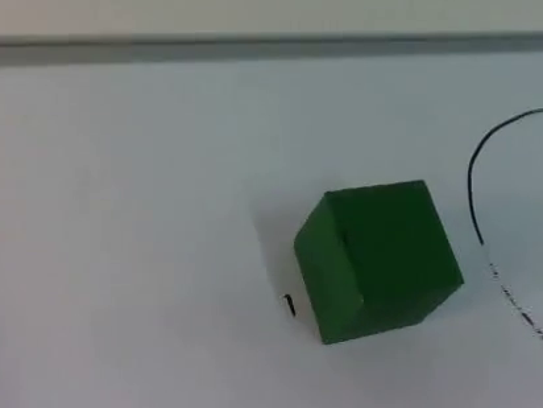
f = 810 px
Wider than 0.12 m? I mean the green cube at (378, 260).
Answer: no
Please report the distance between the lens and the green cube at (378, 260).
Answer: 0.328 m
